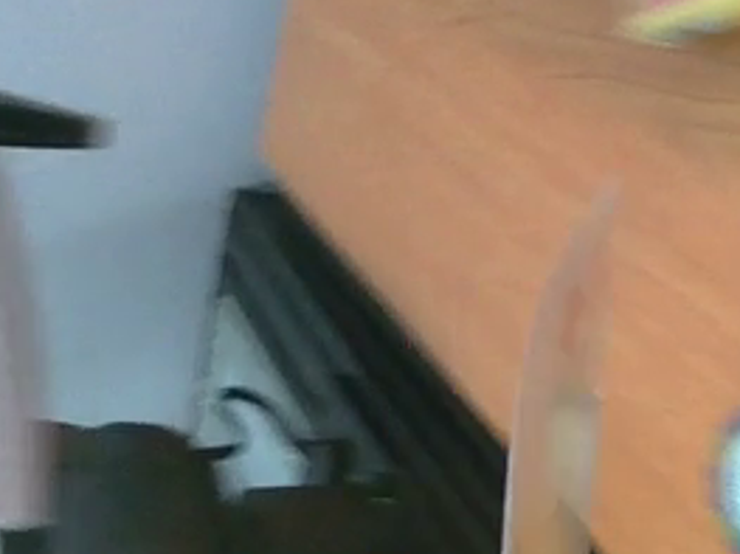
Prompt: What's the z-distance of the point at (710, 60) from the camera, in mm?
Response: 293 millimeters

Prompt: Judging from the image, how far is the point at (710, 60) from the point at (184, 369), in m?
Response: 0.506 meters

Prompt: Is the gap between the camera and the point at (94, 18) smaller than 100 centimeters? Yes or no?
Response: yes

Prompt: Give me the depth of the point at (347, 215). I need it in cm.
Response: 51.6 centimeters

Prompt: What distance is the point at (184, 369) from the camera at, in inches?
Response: 29.0 inches

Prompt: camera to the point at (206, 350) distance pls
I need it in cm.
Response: 73.1 centimeters

